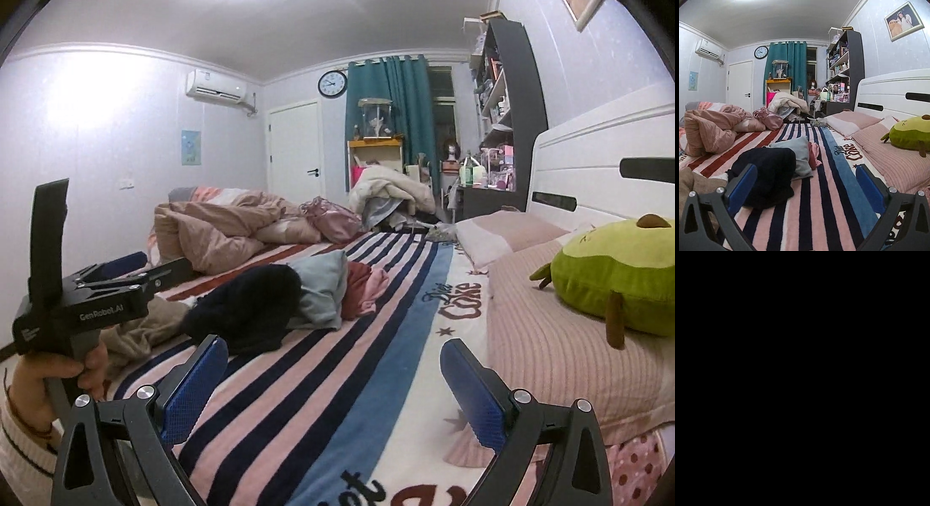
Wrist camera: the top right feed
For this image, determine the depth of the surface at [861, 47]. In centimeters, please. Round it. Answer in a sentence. The surface at [861, 47] sits 137 centimeters from the camera.
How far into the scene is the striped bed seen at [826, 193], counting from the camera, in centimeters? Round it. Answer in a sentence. The depth of the striped bed seen at [826, 193] is 34 centimeters.
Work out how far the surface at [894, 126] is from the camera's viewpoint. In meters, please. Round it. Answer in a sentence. The surface at [894, 126] has a depth from the camera of 0.50 meters.
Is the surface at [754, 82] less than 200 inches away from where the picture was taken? Yes
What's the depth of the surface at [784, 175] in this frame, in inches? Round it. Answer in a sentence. The surface at [784, 175] is at a depth of 13 inches.
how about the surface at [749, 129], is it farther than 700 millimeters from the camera Yes
